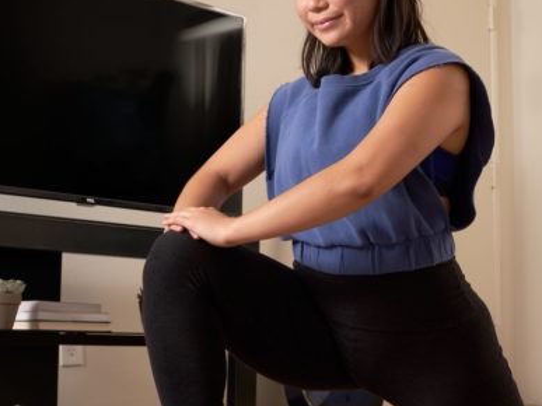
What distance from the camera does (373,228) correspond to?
4.92 feet

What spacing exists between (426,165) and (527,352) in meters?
3.91

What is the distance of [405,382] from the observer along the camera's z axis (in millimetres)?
1508

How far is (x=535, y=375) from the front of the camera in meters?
5.21

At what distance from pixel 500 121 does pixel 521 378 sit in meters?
1.29

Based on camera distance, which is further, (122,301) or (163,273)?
(122,301)

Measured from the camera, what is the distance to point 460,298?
1518mm

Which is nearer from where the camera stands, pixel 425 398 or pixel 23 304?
pixel 425 398

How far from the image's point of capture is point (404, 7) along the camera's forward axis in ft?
5.26

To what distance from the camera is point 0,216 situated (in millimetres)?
2601

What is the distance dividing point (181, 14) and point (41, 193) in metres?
0.75

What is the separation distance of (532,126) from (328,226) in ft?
13.4

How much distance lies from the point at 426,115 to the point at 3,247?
1.62 m

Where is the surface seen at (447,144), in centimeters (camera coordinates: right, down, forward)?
(26, -8, 157)

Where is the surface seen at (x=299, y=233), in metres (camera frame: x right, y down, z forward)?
(0.04, 0.04, 1.51)

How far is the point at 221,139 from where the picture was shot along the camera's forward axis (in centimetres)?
339

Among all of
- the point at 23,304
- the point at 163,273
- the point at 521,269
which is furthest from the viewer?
the point at 521,269

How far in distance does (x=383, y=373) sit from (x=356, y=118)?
14.3 inches

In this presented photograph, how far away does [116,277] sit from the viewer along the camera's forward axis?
12.0ft

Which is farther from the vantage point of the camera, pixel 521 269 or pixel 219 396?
pixel 521 269

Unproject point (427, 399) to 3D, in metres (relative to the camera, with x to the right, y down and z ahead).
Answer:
(0.22, 0.27, 1.50)

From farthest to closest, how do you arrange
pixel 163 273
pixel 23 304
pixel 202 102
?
pixel 202 102, pixel 23 304, pixel 163 273

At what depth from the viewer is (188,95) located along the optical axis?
3.30m
